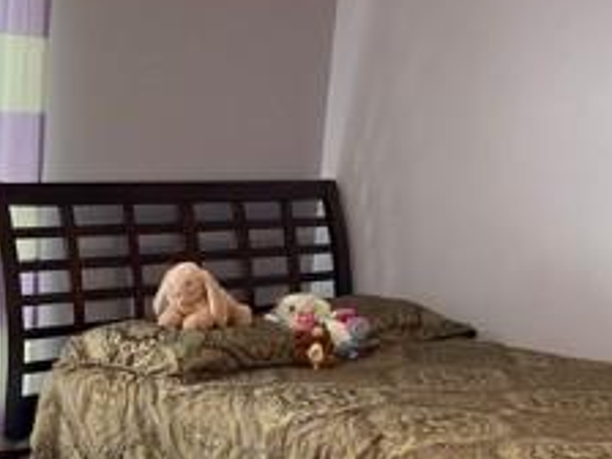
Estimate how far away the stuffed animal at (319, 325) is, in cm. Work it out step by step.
Edge pixels: (282, 297), (356, 356)
Physical size ~ 26.6 cm
Size in the image = sqrt((356 - 282)**2 + (356 - 297)**2) = 95 px
Focal length ~ 1580 px
Depth = focal length * physical size / size in the image = 1580 * 26.6 / 95 = 442.4 cm
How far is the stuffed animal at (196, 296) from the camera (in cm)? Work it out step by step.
Edge pixels: (152, 309), (252, 310)
Physical size ~ 27.5 cm
Size in the image = sqrt((252 - 152)**2 + (310 - 309)**2) = 100 px
Depth = focal length * physical size / size in the image = 1580 * 27.5 / 100 = 434.5 cm
